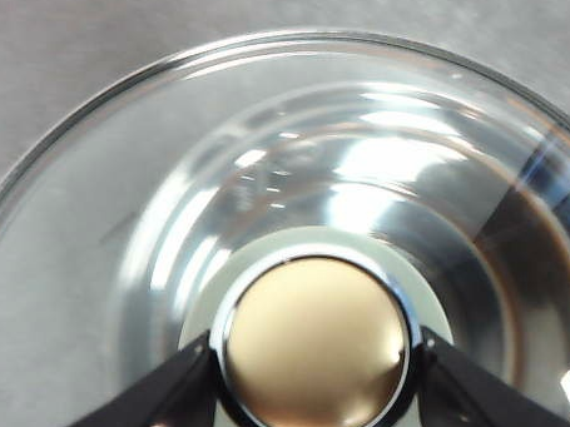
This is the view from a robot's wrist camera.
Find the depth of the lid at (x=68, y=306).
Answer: 39.4 cm
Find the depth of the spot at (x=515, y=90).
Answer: 19.1 cm
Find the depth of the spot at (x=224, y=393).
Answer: 11.3 cm
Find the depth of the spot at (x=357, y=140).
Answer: 20.3 cm
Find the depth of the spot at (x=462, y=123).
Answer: 19.6 cm
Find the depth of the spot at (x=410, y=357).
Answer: 11.5 cm
